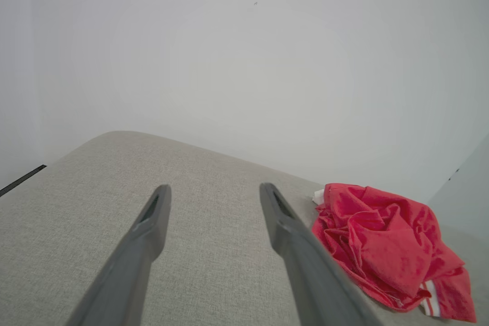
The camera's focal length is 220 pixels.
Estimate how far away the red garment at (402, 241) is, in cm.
28.6
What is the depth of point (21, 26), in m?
0.55
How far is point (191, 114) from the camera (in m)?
0.65
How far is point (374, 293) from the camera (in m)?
0.26
